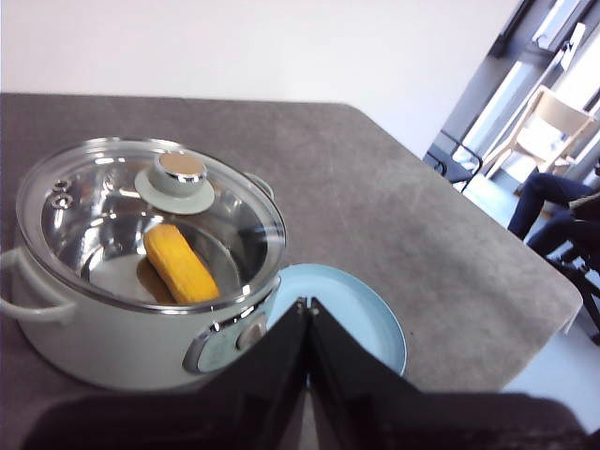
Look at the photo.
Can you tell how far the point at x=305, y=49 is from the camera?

100.0 cm

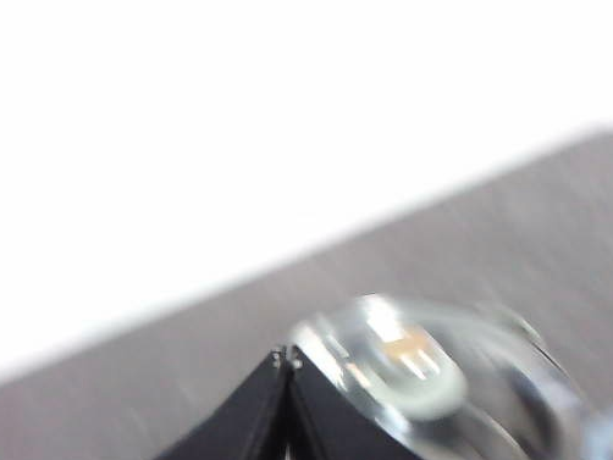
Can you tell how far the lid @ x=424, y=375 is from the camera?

40.3 cm

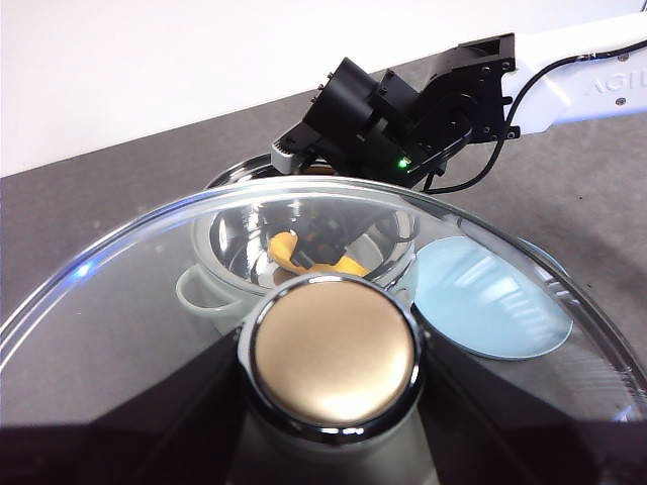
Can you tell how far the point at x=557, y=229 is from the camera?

65.9 cm

